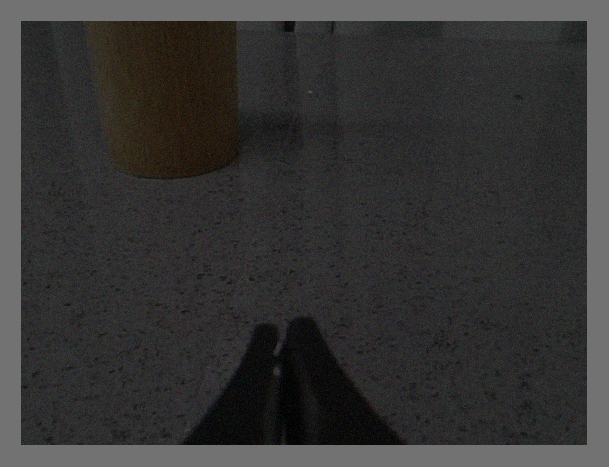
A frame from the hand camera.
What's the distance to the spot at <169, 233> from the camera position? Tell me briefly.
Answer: Close to 11.3 inches.
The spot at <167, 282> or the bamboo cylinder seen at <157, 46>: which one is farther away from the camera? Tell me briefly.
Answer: the bamboo cylinder seen at <157, 46>
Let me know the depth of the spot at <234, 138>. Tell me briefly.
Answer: Close to 13.9 inches.
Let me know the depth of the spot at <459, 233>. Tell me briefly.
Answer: Around 11.6 inches.
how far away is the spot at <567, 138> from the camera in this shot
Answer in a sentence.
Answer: The depth is 15.8 inches.
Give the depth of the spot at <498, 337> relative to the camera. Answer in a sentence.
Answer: The camera is 9.1 inches from the spot at <498, 337>.
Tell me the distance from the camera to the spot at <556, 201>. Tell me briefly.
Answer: Estimated at 12.8 inches.
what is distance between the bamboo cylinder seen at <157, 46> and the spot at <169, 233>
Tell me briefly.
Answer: Around 3.7 inches.
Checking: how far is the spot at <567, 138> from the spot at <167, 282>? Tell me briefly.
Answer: 11.2 inches
